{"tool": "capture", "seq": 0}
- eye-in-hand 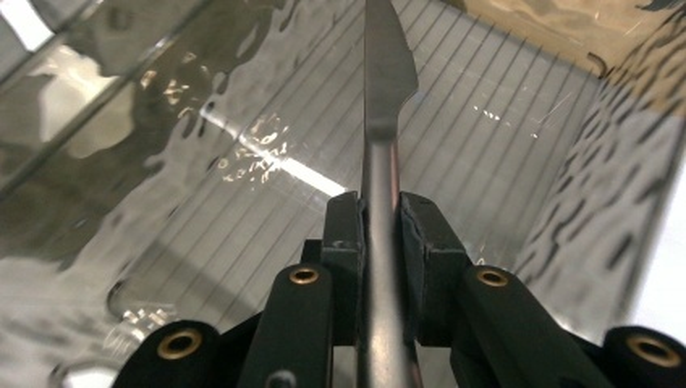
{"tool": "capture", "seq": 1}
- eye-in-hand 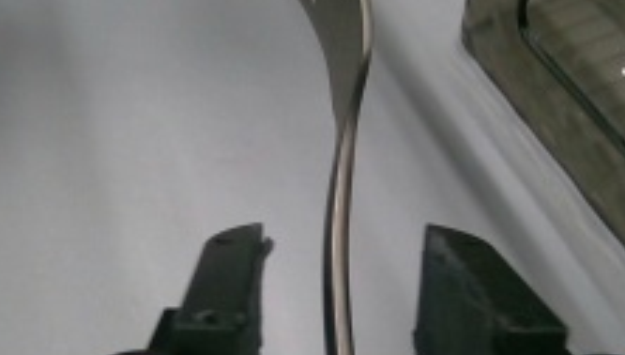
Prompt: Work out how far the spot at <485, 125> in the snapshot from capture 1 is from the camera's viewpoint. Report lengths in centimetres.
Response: 21.9 cm

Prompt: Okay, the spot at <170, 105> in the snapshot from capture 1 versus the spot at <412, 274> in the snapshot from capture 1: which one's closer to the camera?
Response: The spot at <412, 274> in the snapshot from capture 1

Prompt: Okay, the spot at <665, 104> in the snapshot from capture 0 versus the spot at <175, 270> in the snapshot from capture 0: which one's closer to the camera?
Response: The spot at <665, 104> in the snapshot from capture 0

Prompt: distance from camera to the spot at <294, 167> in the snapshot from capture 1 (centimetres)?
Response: 21.6 cm

